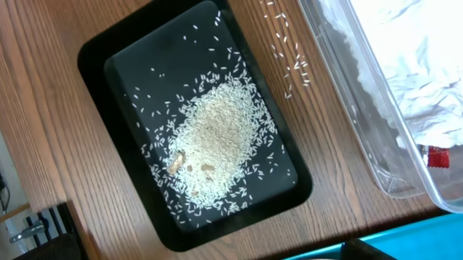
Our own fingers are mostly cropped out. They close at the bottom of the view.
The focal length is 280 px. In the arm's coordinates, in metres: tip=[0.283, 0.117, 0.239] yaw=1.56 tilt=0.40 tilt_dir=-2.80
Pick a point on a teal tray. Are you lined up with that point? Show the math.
Teal tray: pixel (433, 244)
Spot straight below the gripper: (239, 166)
Error right in the picture: about 0.220 m
Error up in the picture: about -0.083 m
Picture right, in the arm's axes = (cos(yaw), sin(yaw)) = (cos(1.56), sin(1.56)) = (0.011, 1.000)
Picture up, in the arm's axes = (-sin(yaw), cos(yaw)) = (-1.000, 0.011)
Move = error right * picture right + error up * picture up = 0.220 * (0.011, 1.000) + (-0.083) * (-1.000, 0.011) = (0.085, 0.219) m
New position = tip + move = (0.283, 0.117) + (0.085, 0.219) = (0.368, 0.336) m
Length of the move = sqrt(0.085^2 + 0.219^2) = 0.235 m
Lined up (within 0.02 m)? 0.235 >= 0.02, so no
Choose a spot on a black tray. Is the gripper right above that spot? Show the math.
Black tray: pixel (126, 58)
Spot straight below the gripper: (239, 166)
Error right in the picture: about -0.146 m
Error up in the picture: about 0.134 m
Picture right, in the arm's axes = (cos(yaw), sin(yaw)) = (cos(1.56), sin(1.56)) = (0.011, 1.000)
Picture up, in the arm's axes = (-sin(yaw), cos(yaw)) = (-1.000, 0.011)
Move = error right * picture right + error up * picture up = -0.146 * (0.011, 1.000) + 0.134 * (-1.000, 0.011) = (-0.136, -0.145) m
New position = tip + move = (0.283, 0.117) + (-0.136, -0.145) = (0.147, -0.028) m
Length of the move = sqrt((-0.136)^2 + (-0.145)^2) = 0.199 m
Lined up (within 0.02 m)? 0.199 >= 0.02, so no
